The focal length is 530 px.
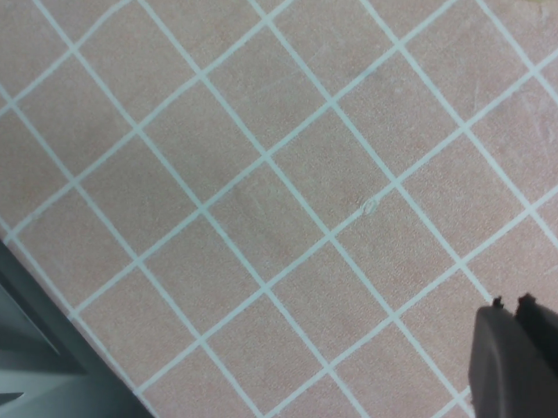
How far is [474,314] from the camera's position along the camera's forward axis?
0.251 m

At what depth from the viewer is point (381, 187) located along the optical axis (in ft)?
0.827

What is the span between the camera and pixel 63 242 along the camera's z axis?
0.264m

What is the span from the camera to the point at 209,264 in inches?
10.18

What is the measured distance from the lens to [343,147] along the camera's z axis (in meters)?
0.253

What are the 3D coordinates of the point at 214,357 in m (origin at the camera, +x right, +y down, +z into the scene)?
(-0.032, 0.073, 0.258)

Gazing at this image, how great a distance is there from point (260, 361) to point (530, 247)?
0.141 metres

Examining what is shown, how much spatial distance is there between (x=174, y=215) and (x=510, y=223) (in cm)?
16.1

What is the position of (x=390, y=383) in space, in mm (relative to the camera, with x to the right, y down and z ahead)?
(54, 84, 251)

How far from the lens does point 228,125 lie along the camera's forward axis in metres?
0.258

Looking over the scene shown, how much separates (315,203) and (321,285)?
0.131 ft

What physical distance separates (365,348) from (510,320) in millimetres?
161

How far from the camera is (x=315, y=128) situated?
254mm

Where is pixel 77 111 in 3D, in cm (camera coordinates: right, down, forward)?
(-9.8, -4.8, 26.4)

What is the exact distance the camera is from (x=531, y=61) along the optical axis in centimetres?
24.5

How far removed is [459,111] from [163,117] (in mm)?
142

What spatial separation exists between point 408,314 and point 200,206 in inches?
4.46

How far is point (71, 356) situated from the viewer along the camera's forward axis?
47.0cm
